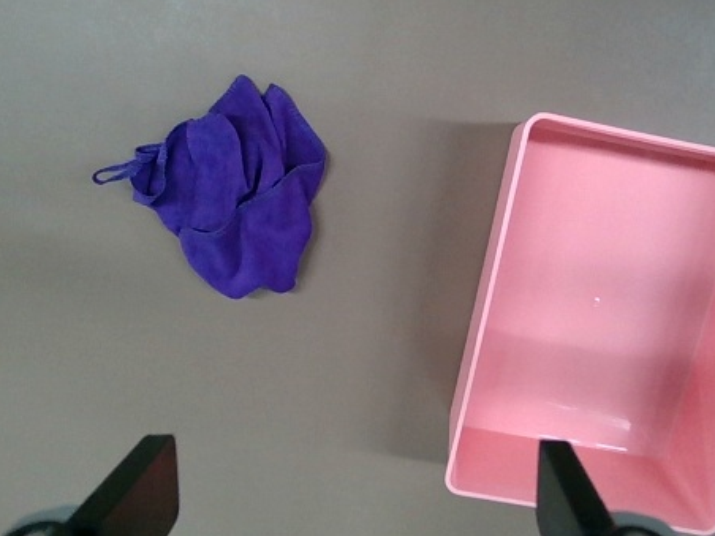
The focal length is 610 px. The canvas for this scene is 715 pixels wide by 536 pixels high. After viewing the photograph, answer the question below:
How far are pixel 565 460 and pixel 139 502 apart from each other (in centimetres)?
9.1

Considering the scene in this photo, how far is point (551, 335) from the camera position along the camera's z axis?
58.0 cm

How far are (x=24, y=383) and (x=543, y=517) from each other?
0.626 m

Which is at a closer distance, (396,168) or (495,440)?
(396,168)

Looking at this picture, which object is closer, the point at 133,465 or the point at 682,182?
the point at 133,465

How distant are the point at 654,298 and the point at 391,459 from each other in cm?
30.4

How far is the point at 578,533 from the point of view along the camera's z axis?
11.4cm

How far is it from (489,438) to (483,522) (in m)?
0.107

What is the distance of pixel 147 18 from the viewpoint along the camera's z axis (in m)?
0.537

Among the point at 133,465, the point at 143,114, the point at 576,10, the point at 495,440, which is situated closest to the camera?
the point at 133,465

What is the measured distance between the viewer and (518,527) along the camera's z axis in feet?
2.101

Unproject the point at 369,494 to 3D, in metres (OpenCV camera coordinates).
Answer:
(0.013, 0.232, 0.644)

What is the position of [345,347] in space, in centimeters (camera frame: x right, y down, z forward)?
(-1.1, 7.6, 60.4)

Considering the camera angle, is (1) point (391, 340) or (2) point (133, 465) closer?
(2) point (133, 465)

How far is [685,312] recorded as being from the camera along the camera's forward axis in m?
0.563

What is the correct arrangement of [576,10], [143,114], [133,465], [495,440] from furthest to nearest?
[495,440] > [143,114] > [576,10] > [133,465]

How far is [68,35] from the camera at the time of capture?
0.547 metres

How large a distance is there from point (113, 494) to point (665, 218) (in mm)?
539

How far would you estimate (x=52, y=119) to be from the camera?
1.864 feet

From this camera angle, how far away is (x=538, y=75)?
1.709ft

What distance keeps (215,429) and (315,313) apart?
0.161 m

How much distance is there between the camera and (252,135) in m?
0.539

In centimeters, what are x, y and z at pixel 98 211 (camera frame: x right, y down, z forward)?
(-24.1, -5.4, 58.8)
